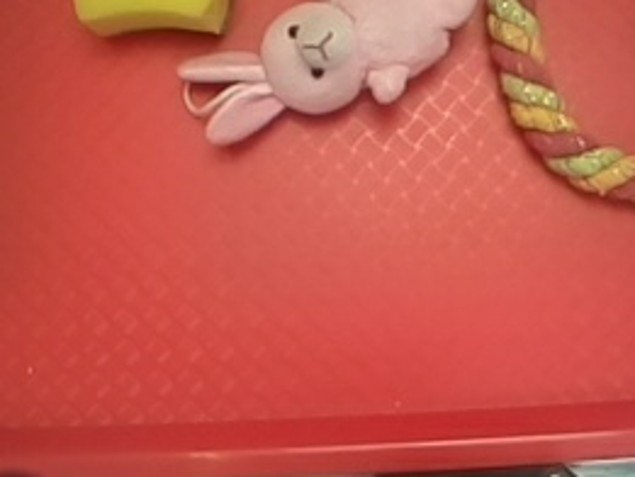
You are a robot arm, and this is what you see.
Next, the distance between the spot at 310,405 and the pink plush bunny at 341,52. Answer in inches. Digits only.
5.2

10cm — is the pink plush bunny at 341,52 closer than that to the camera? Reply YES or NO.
NO

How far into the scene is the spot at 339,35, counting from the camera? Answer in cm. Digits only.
29.9

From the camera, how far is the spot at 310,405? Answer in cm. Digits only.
30.6

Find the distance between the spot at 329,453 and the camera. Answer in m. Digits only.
0.289

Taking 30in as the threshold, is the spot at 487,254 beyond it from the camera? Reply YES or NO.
NO

